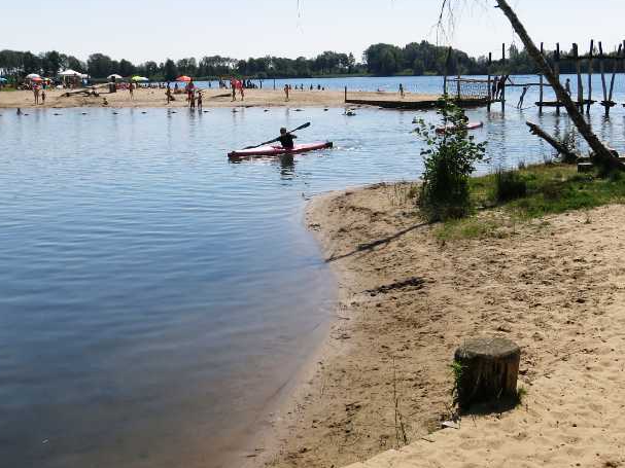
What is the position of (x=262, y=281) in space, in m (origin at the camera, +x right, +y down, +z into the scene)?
(-0.93, 0.84, 12.59)

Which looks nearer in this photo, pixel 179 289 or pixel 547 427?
pixel 547 427

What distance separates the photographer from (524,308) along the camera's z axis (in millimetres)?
9404

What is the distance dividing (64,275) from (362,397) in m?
7.66

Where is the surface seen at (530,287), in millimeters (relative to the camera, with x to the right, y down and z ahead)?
(3197, 759, 10167)

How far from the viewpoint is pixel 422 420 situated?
6896 mm

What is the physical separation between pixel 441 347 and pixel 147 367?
377 cm

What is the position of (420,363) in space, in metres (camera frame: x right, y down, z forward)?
(1.30, 1.54, 8.43)

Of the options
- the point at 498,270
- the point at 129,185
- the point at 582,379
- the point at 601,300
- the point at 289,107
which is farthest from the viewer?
the point at 289,107

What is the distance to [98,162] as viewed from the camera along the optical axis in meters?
30.6

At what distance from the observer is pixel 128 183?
2424 centimetres

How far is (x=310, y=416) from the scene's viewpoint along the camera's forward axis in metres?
7.65

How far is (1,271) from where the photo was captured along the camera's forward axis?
13.6 m

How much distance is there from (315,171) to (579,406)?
20826 mm

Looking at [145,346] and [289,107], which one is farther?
[289,107]

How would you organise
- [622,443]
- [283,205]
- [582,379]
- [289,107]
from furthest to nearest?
[289,107]
[283,205]
[582,379]
[622,443]

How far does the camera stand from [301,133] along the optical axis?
4539 cm

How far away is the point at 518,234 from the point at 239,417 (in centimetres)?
727

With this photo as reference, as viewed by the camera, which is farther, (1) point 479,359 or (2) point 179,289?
(2) point 179,289

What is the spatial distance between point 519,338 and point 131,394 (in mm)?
4657

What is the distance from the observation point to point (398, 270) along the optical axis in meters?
12.4

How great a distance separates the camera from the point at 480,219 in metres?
14.4

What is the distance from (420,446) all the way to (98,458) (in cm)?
324
